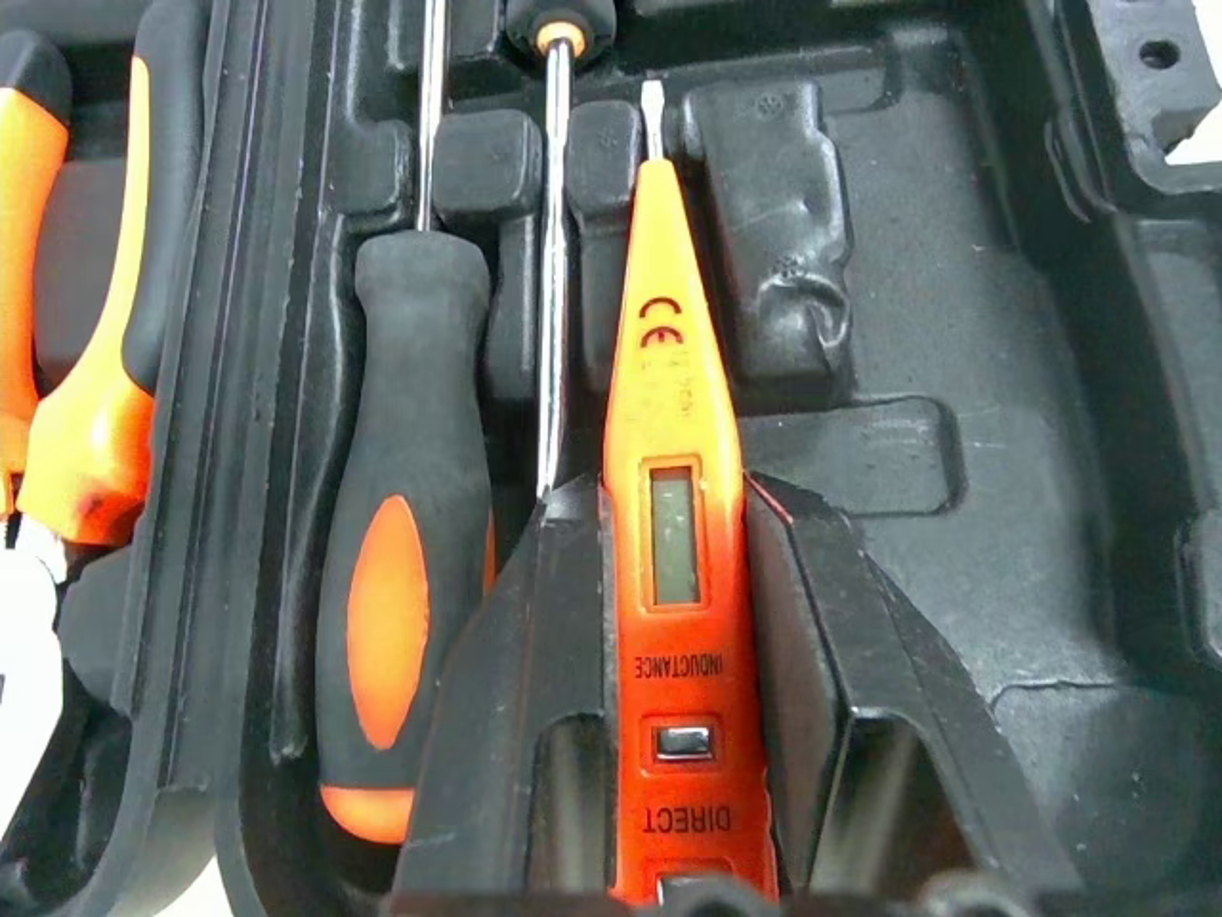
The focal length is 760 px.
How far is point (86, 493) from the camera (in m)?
0.12
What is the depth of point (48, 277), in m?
0.13
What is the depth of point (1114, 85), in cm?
10.5
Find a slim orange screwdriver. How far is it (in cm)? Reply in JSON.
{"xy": [694, 816], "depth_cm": 8.0}
